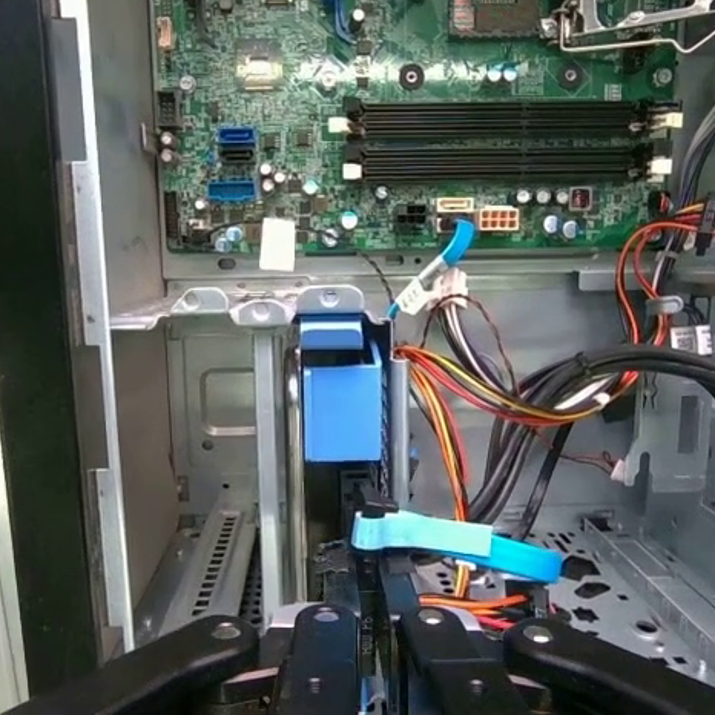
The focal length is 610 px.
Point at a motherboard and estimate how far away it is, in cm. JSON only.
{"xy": [365, 112], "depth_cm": 28.8}
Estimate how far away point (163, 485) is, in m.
0.295
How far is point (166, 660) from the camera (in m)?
0.097
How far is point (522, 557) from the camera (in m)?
0.169
